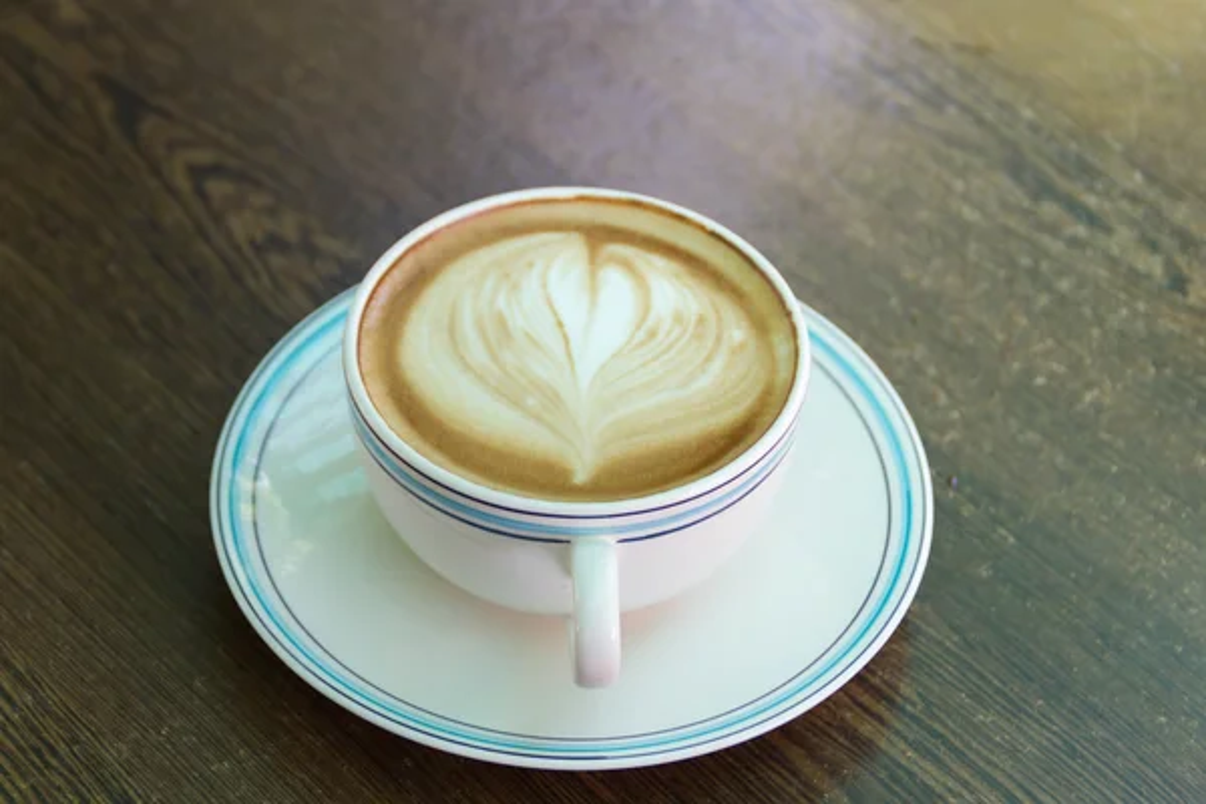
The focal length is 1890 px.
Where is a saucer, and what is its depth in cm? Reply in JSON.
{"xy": [525, 660], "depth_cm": 40.5}
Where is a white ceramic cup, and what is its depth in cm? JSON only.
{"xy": [569, 533], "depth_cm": 37.3}
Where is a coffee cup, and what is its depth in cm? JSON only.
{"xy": [573, 400], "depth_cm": 40.1}
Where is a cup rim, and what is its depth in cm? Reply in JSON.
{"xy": [571, 505], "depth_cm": 37.1}
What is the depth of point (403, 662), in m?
0.399
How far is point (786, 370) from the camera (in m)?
0.407
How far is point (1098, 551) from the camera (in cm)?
43.8
